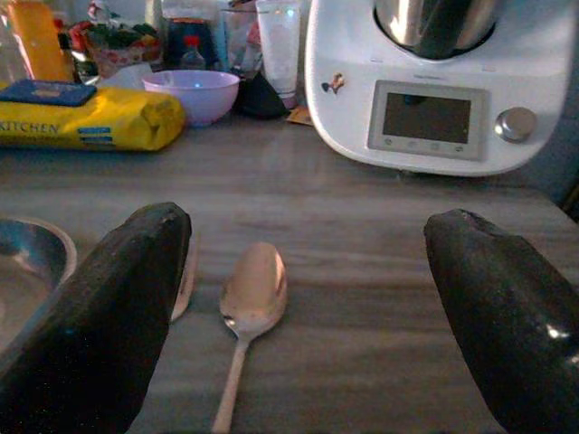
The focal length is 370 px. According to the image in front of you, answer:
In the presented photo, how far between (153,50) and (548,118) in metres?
0.54

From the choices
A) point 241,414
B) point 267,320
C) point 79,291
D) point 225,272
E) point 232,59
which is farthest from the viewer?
point 232,59

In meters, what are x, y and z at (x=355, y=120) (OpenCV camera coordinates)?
(0.072, -0.098, 0.390)

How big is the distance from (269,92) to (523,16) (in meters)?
0.34

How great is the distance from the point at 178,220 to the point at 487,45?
434 millimetres

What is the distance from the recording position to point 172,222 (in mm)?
87

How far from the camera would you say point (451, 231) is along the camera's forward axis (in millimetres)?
85

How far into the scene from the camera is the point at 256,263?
9.11 inches

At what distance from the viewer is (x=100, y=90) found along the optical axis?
1.413ft

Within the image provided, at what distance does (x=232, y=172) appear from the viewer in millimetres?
391

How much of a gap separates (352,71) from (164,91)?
0.24 m

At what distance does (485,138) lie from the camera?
36.8 centimetres

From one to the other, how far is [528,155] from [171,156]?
38.2 centimetres

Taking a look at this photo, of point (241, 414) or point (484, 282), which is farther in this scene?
point (241, 414)

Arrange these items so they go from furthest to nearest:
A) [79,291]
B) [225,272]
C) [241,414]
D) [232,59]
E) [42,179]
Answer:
[232,59] > [42,179] > [225,272] > [241,414] > [79,291]

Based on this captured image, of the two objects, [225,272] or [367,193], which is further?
[367,193]

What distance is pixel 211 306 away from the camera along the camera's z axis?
21.8 centimetres

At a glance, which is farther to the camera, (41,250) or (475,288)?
(41,250)

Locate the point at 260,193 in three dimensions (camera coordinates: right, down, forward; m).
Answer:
(-0.027, -0.017, 0.350)

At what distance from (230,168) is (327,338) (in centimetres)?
24.5

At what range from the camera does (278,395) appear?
0.557 feet

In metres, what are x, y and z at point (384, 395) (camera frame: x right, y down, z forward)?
(0.046, 0.089, 0.172)

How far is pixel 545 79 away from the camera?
1.224 feet
